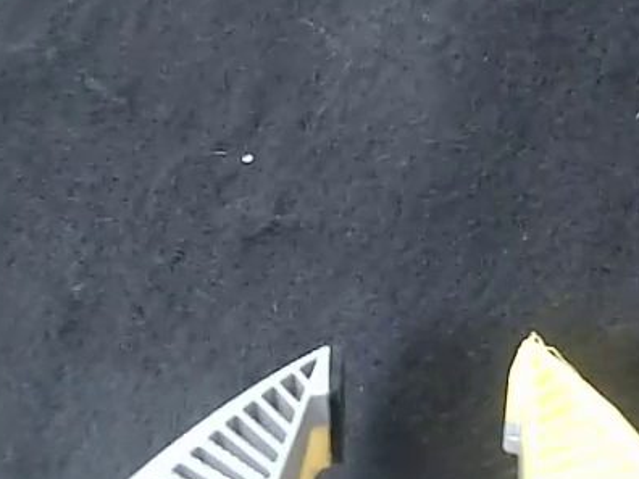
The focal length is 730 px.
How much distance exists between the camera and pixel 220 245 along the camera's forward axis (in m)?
0.157

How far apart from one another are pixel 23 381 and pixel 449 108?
0.358 feet

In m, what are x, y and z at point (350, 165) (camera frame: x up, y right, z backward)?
(0.015, 0.006, -0.151)

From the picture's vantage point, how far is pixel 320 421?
0.381 ft

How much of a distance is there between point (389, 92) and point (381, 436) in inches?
2.72

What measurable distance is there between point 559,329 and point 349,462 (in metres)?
0.048

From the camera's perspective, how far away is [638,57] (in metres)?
0.138

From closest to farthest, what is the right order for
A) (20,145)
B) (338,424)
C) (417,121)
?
(338,424) → (417,121) → (20,145)

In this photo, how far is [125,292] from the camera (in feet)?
0.532

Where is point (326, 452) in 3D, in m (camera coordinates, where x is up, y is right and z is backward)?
(-0.035, 0.001, -0.119)

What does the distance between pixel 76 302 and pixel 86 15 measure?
0.066 metres

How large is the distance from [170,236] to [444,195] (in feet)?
0.196

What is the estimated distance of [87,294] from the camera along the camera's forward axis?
0.164 m

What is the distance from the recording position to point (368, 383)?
0.144 m

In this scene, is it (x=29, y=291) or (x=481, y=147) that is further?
(x=29, y=291)

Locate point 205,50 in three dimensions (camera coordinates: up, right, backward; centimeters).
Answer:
(4.1, -2.5, -16.4)

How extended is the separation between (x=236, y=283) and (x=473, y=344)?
51mm

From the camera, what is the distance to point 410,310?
0.143 m

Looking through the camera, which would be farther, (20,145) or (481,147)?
(20,145)

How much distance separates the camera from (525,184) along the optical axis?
140 millimetres

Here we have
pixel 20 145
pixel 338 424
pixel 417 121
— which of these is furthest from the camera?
pixel 20 145

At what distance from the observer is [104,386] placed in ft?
0.526
